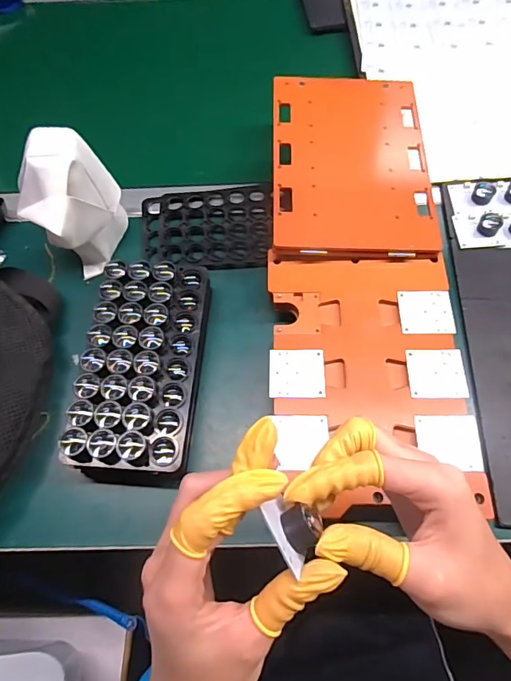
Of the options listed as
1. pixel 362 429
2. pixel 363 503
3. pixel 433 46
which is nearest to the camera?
pixel 362 429

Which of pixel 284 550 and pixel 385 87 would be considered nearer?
pixel 284 550

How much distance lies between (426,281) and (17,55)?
80.1cm

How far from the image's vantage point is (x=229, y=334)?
45.4 cm

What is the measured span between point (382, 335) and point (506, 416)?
0.132 metres

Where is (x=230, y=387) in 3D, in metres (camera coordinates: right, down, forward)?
(-0.024, 0.045, 0.432)

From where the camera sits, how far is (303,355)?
40.0cm

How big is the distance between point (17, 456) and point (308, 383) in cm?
25.7

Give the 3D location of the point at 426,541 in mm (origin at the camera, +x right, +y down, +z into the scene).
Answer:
(88, 104, 233)

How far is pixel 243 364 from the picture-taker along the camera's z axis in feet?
1.443

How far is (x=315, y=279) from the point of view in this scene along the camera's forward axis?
1.416 ft

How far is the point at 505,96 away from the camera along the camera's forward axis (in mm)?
569

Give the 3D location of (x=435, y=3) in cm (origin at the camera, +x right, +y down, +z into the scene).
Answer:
(25.6, -47.8, 63.9)

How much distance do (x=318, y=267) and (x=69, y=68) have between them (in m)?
0.658

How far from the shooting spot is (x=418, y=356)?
0.394 metres

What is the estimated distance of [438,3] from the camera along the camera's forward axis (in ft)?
2.096

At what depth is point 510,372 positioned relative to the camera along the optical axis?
0.421 m

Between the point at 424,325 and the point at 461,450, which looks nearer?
the point at 461,450

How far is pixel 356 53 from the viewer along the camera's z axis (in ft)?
2.003

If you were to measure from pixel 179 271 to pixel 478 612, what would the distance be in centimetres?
34.6

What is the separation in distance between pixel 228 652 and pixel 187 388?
208mm

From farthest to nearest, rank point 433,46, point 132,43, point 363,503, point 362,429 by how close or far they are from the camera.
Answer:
point 132,43 > point 433,46 > point 363,503 > point 362,429

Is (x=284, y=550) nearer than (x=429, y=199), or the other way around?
(x=284, y=550)
